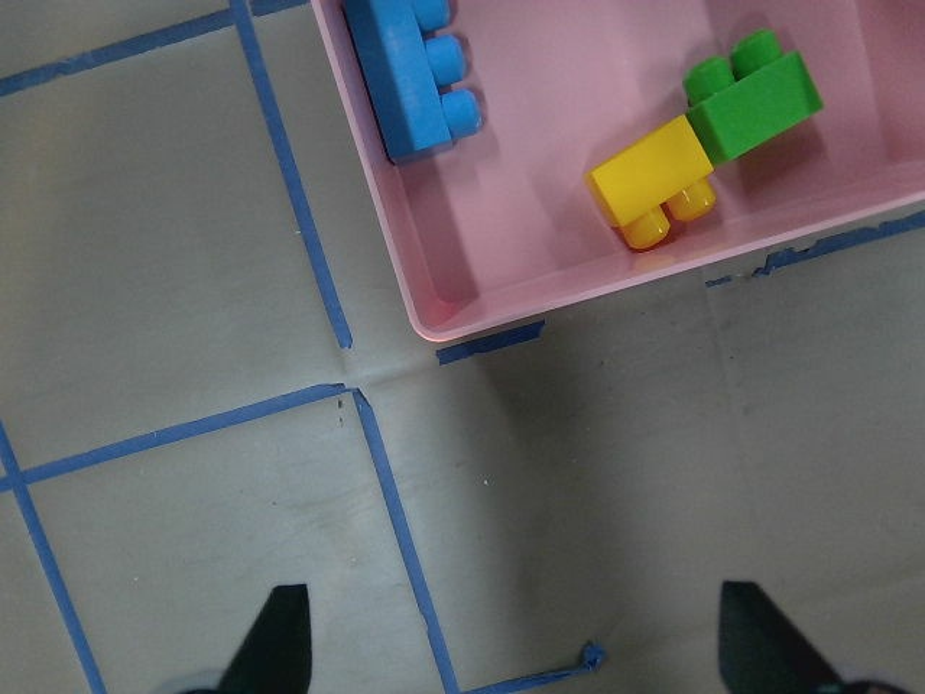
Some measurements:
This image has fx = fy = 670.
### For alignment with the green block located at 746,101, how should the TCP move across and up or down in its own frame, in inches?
To center the green block located at 746,101 on the tool axis, the gripper moves 5.8 inches right and 6.9 inches up.

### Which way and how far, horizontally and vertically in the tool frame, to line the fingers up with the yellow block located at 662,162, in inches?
The gripper should go 4.0 inches right and 5.5 inches up.

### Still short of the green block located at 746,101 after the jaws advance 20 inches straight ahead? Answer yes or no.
No.

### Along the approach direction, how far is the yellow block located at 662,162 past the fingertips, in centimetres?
Estimated 25.1 centimetres.

